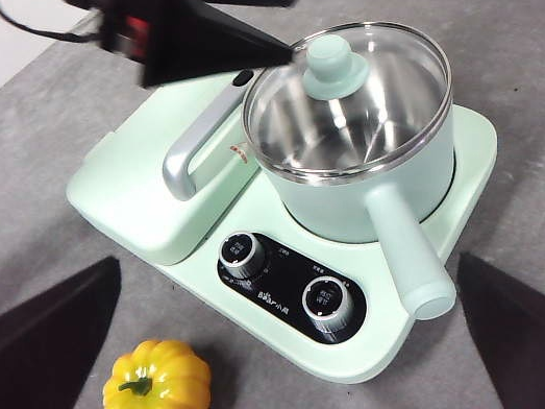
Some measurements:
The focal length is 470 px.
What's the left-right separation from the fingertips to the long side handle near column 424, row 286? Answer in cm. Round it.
8 cm to the right
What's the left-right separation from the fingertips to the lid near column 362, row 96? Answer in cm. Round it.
5 cm to the right
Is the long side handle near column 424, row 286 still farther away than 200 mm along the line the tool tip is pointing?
no
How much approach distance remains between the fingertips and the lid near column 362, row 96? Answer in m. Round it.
roughly 0.22 m
